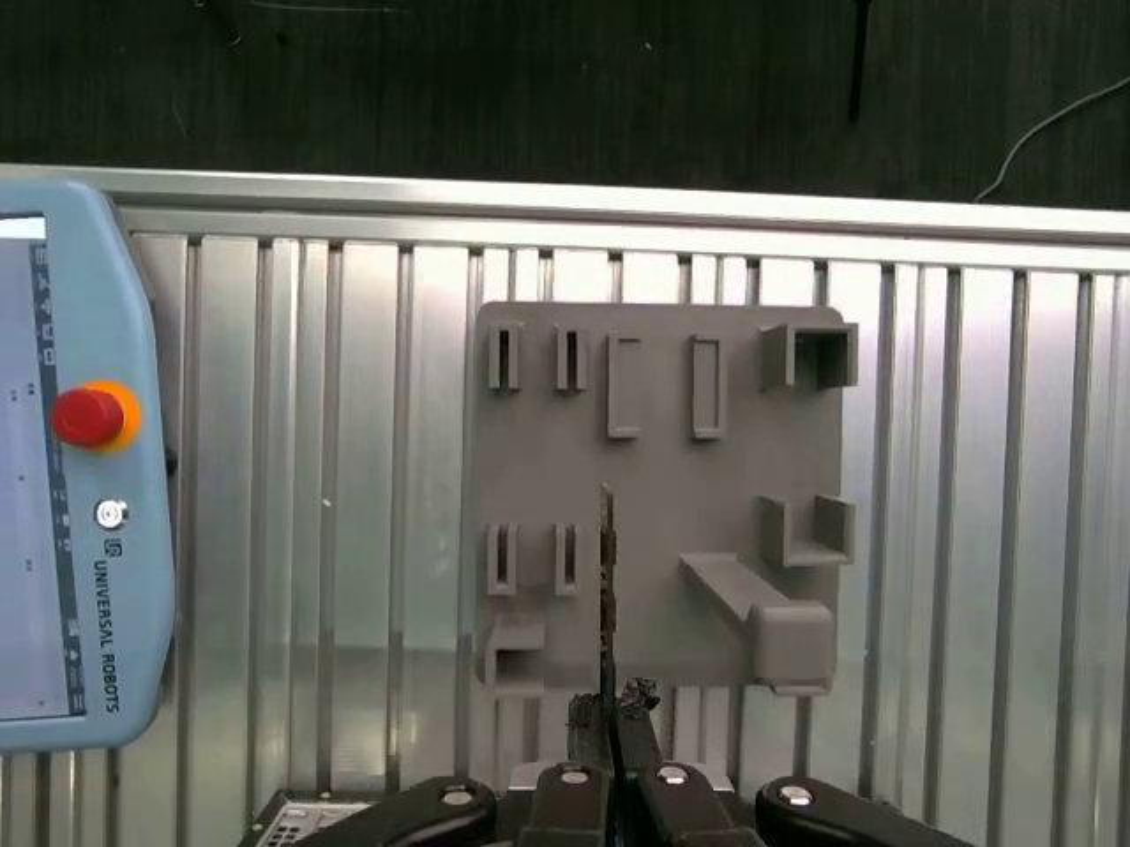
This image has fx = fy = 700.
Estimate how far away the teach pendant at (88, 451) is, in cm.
36.1
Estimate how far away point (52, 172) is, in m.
0.384
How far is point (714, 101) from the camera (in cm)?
120.3
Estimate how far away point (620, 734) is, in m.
0.135
